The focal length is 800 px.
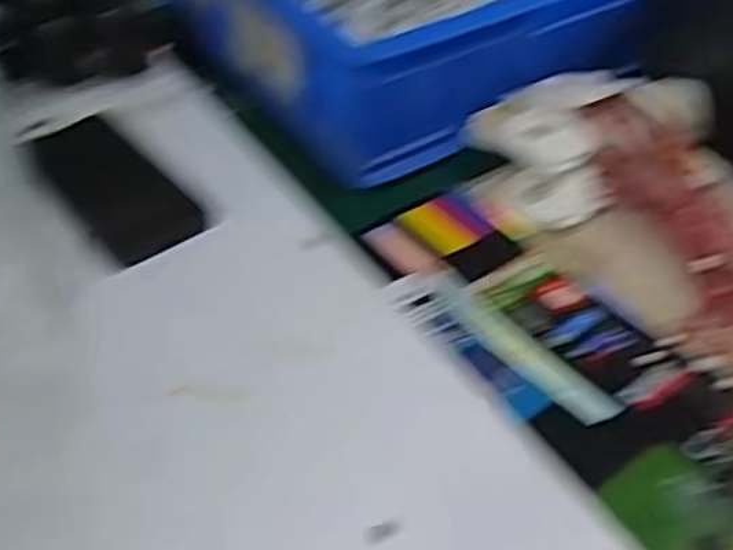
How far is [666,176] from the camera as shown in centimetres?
55.7

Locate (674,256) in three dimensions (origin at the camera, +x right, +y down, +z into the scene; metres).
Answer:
(0.204, -0.012, 0.535)

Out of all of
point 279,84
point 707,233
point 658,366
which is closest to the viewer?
point 658,366

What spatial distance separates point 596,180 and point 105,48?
0.444 m

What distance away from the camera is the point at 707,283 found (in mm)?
513

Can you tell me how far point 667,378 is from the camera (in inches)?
18.44

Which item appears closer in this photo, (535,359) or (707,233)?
(535,359)

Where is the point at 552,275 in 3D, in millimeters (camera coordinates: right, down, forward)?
(123, 0, 535)

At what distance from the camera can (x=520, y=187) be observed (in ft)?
1.838

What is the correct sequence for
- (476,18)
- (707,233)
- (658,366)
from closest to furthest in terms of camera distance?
(658,366)
(707,233)
(476,18)

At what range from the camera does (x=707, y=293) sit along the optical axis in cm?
51.2

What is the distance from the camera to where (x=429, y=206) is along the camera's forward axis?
0.573m

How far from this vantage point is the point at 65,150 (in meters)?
0.566

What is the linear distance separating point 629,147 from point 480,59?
0.427 ft

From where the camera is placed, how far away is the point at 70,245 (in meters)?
0.491

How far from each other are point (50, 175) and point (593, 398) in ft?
1.246

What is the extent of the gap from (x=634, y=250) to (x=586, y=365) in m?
0.107

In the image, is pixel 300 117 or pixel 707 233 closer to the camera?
pixel 707 233

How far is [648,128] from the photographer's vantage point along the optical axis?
568mm

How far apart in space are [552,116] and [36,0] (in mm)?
449

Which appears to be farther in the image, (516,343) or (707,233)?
(707,233)

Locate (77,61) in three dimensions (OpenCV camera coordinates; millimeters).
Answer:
(-252, -186, 689)

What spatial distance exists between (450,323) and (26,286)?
0.823 feet
